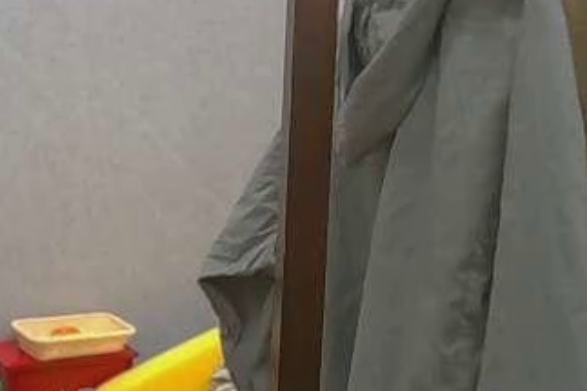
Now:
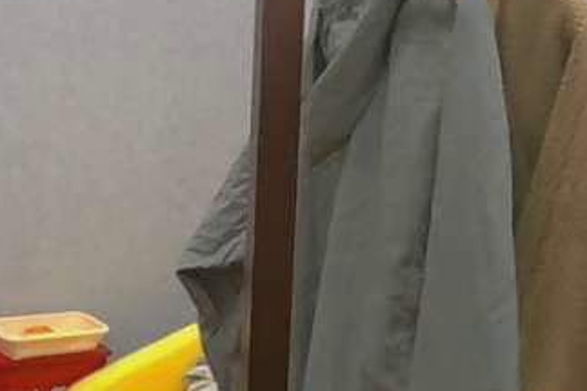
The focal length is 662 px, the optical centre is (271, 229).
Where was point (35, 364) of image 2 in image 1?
[62, 365]
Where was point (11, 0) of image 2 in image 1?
[39, 1]
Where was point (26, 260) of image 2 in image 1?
[53, 261]
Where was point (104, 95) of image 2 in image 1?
[131, 95]
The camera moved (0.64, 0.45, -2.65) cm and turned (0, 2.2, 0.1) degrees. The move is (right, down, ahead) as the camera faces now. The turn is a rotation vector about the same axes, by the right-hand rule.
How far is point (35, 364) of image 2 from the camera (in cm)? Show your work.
Match in image 1: (62, 365)
Lens distortion: small
With the camera's turn undone = (62, 365) rotated by (0, -2.2, -0.1) degrees = (34, 367)
Disparity in y = 367 - 364 = 3 px, too small to triangulate
Depth by eye ≈ 159.5 cm
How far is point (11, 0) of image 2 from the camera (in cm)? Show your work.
Match in image 1: (39, 1)
Lens distortion: small
With the camera's turn undone = (39, 1) rotated by (0, -2.2, -0.1) degrees = (10, -2)
Disparity in y = -2 - 0 = -2 px, too small to triangulate
Depth by eye ≈ 166.0 cm
